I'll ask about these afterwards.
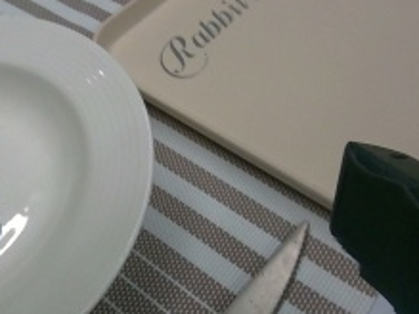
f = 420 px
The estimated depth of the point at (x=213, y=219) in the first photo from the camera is 20.4 cm.
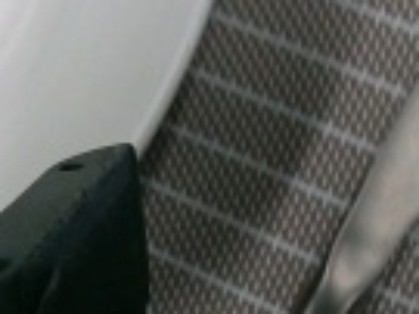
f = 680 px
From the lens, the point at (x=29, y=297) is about 7.4 cm away.
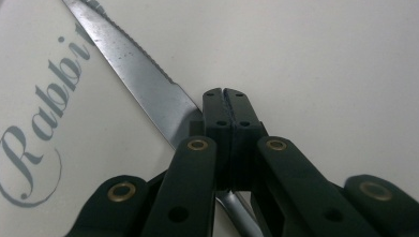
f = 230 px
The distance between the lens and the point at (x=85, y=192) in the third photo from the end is 18.1 cm.
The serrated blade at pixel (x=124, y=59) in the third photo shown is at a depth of 11.3 cm.
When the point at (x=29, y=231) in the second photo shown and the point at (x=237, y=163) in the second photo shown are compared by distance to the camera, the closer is the point at (x=29, y=231) in the second photo shown.
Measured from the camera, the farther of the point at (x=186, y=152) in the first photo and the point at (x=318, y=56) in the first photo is the point at (x=318, y=56) in the first photo.
